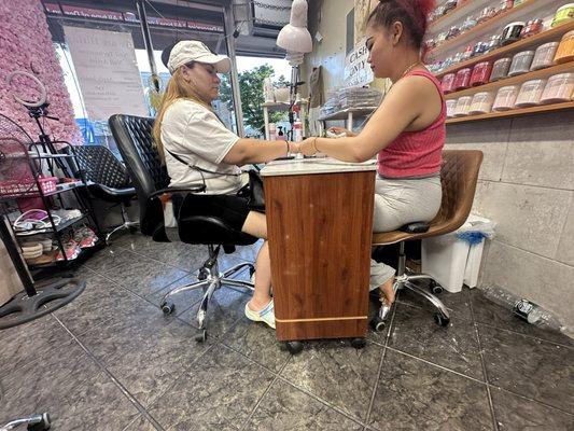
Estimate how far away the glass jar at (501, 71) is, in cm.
109.4
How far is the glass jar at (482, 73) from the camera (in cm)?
117.5
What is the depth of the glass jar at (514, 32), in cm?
103.0
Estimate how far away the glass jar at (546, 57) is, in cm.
93.5
